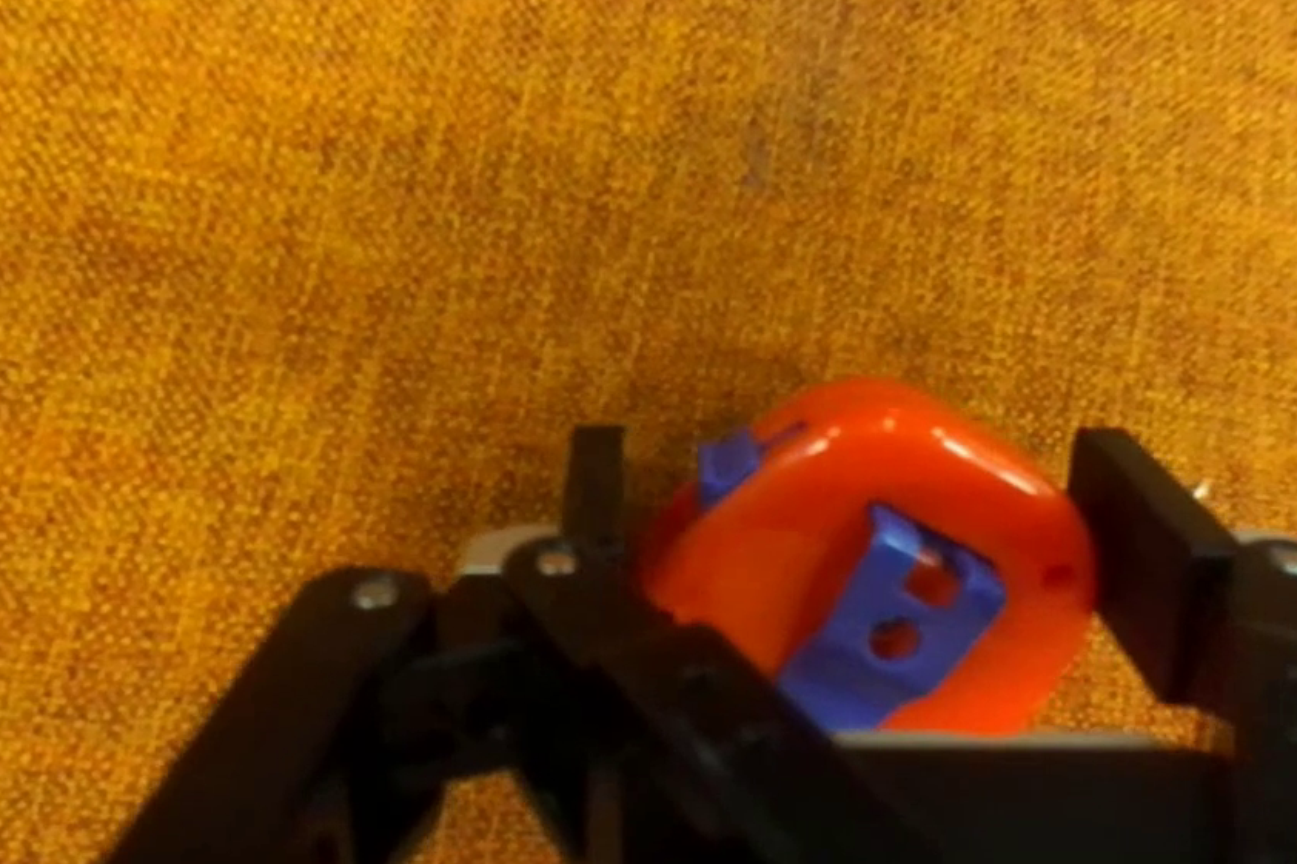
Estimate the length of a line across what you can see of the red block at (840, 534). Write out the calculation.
True span ≈ 5.6 cm
Endpoints: (705, 445), (1058, 680)
Apparent span = √((1058 − 705)² + (680 − 445)²) = 424 px
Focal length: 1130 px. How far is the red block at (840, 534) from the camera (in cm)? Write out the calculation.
Depth = focal length × true span ÷ apparent span = 1130 × 5.6 ÷ 424 = 14.9 cm
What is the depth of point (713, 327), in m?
0.18
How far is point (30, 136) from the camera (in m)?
0.16
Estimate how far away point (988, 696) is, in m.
0.15
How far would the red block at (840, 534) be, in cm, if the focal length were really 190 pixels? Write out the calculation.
Depth = focal length × true span ÷ apparent span = 190 × 5.6 ÷ 424 = 2.5 cm
